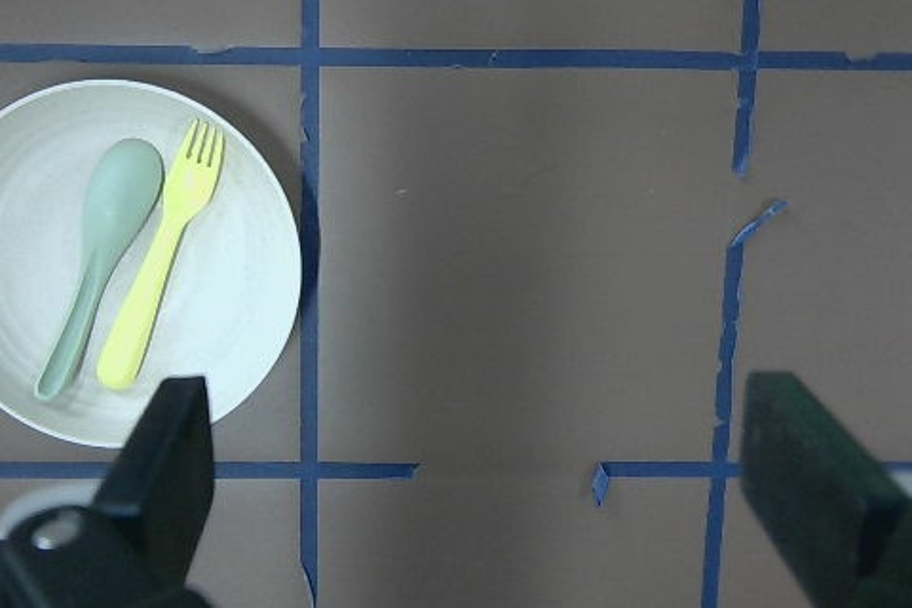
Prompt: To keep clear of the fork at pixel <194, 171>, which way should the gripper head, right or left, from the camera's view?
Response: right

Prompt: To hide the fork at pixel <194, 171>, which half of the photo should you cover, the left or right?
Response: left

